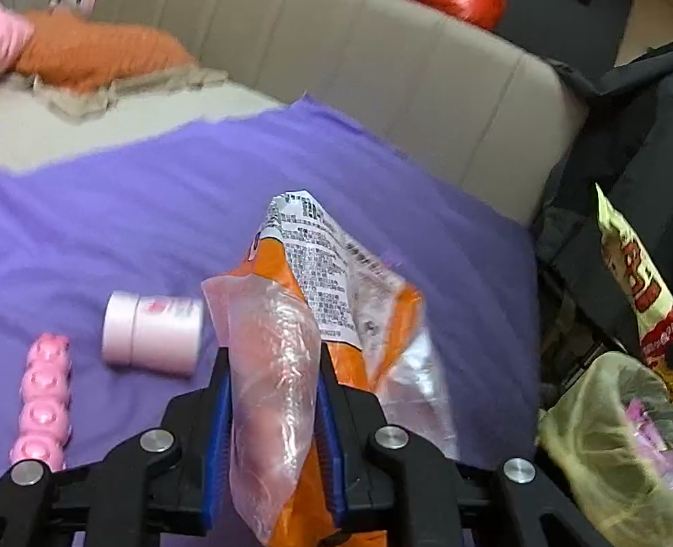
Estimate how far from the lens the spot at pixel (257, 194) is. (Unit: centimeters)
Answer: 51.9 cm, roughly.
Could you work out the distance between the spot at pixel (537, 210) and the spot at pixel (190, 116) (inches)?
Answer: Looks like 28.0 in.
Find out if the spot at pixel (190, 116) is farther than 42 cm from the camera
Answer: yep
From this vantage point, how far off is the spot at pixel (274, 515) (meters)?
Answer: Looks like 0.088 m.
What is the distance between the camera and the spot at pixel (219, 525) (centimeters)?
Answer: Close to 20.3 cm.
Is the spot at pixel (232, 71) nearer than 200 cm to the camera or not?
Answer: yep
